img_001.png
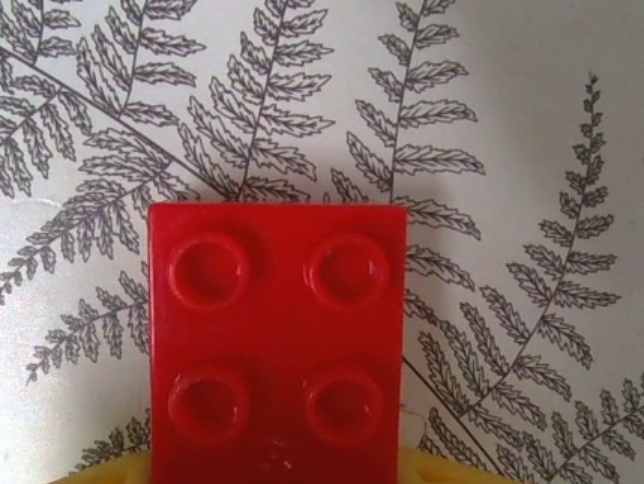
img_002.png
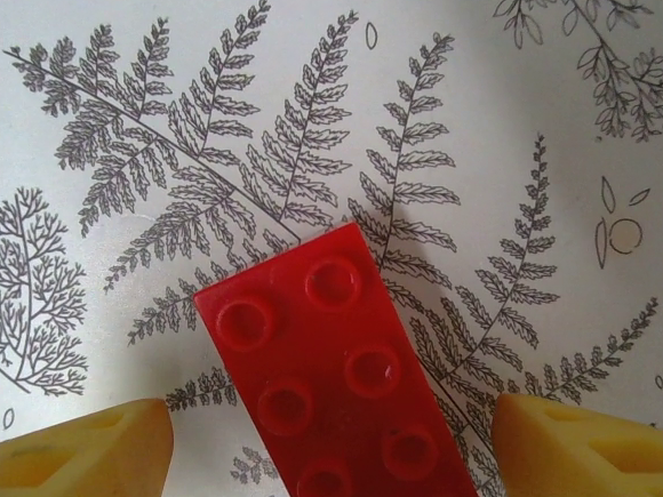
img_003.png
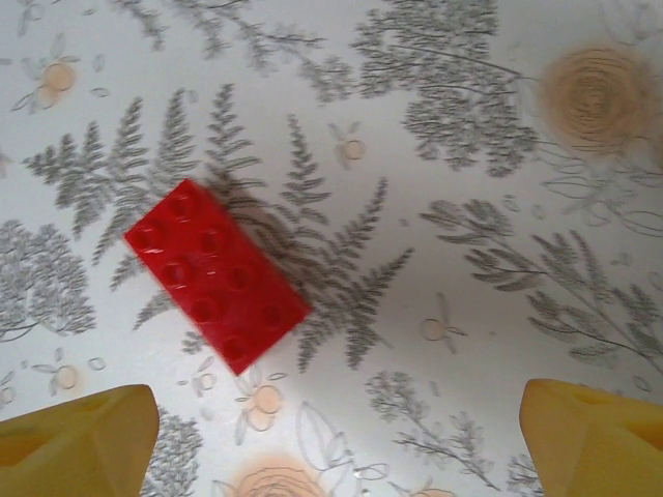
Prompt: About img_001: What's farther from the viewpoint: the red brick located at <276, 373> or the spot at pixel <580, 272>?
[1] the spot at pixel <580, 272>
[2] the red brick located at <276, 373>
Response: [1] the spot at pixel <580, 272>

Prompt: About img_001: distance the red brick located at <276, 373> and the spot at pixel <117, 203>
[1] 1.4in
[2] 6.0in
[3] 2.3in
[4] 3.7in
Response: [1] 1.4in

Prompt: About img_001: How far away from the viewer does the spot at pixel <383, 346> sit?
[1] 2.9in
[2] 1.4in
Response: [1] 2.9in

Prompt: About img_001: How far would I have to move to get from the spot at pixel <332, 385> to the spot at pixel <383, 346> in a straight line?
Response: 0.3in

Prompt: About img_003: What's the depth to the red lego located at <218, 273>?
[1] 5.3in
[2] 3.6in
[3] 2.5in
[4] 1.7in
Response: [1] 5.3in

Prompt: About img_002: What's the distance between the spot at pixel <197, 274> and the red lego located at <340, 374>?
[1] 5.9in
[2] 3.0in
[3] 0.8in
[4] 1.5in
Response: [4] 1.5in

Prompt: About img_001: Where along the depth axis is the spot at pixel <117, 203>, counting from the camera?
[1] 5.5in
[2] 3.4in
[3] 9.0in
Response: [2] 3.4in

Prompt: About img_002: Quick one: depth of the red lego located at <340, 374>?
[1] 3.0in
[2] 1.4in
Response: [1] 3.0in

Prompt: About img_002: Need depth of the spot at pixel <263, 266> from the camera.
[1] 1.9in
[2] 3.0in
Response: [2] 3.0in

